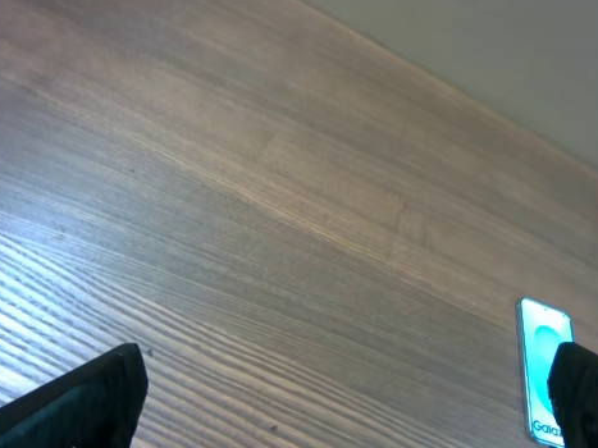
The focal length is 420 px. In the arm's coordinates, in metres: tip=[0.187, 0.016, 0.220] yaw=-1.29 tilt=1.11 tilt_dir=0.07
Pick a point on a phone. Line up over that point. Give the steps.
Phone: at (544, 321)
Where the gripper would land: below the image
Offset right in the image ≈ 0.327 m
Offset up in the image ≈ 0.141 m
Image right, in the arm's axes = (cos(yaw), sin(yaw)) = (cos(-1.29), sin(-1.29)) = (0.277, -0.961)
Image up, in the arm's axes = (-sin(yaw), cos(yaw)) = (0.961, 0.277)
Move = offset right · image right + offset up · image up = 0.327 · (0.277, -0.961) + 0.141 · (0.961, 0.277) = (0.226, -0.275) m
Goal = tip + move = (0.187, 0.016) + (0.226, -0.275) = (0.413, -0.259) m
Length of the move = √(0.226² + (-0.275)²) = 0.356 m
Lined up before moving (within 0.02 m)? 0.356 ≥ 0.02, so no
